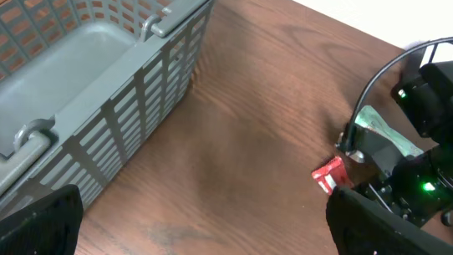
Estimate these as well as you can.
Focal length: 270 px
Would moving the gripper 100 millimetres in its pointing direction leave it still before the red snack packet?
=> yep
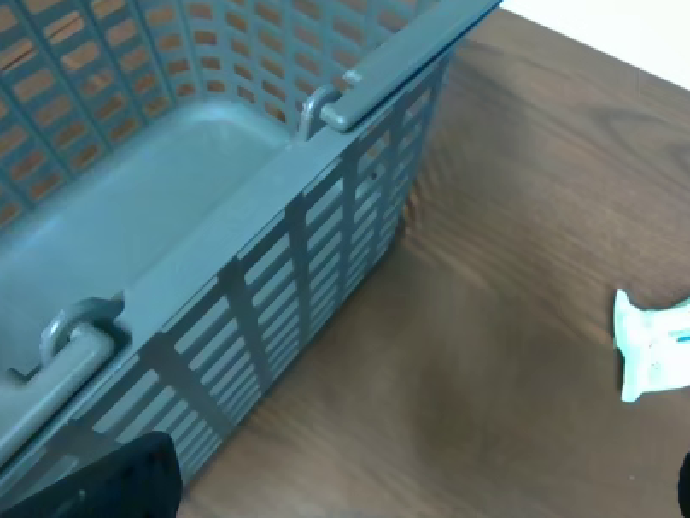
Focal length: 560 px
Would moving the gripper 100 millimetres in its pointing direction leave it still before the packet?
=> yep
